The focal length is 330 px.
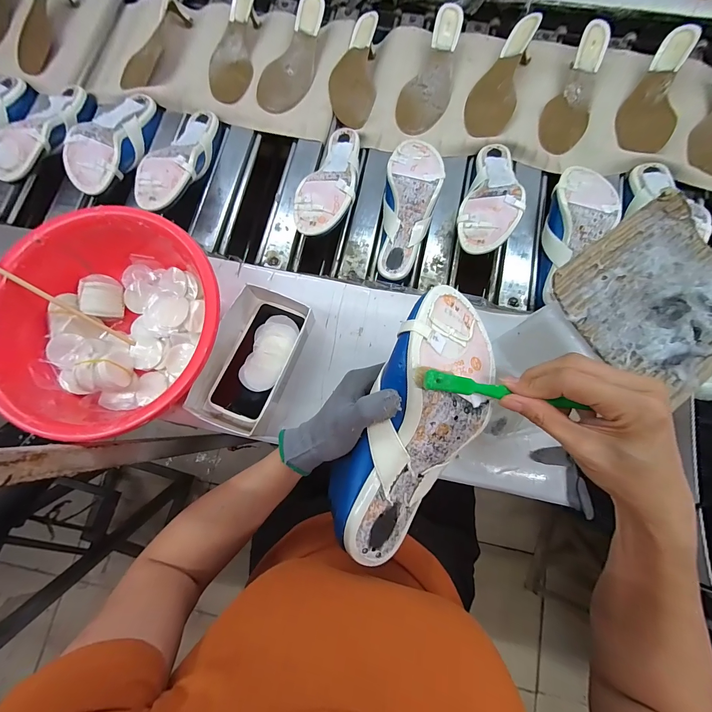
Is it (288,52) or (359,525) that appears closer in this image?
(359,525)

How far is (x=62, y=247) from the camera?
432 mm

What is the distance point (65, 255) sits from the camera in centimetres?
44.1

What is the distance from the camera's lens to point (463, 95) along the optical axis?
61.4 cm

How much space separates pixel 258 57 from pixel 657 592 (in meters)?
0.94

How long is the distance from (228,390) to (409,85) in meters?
0.64

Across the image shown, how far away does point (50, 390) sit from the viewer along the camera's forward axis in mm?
435

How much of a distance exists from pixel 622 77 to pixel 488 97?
25.0 cm

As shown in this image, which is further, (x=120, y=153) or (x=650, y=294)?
(x=120, y=153)

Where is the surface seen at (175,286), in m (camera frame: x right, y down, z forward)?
(-0.268, -0.104, 0.485)

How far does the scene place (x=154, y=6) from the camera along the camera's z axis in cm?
67.1

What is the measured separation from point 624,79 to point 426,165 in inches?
17.29

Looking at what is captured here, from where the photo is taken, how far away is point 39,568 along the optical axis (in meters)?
1.19

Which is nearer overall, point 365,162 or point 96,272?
point 96,272

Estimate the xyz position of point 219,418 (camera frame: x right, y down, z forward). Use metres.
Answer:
(-0.190, 0.087, 0.455)

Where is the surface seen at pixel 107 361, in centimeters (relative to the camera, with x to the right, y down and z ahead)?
(-32.6, 0.8, 42.8)

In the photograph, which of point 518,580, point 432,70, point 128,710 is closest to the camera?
point 128,710

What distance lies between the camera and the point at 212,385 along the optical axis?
0.46m

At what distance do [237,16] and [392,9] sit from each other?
313mm

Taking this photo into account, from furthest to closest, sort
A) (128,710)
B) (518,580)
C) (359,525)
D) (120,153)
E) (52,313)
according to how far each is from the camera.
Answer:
(518,580)
(120,153)
(52,313)
(359,525)
(128,710)

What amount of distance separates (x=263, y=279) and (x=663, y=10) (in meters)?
0.92

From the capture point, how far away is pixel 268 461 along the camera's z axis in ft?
1.06

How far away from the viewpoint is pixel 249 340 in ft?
1.51
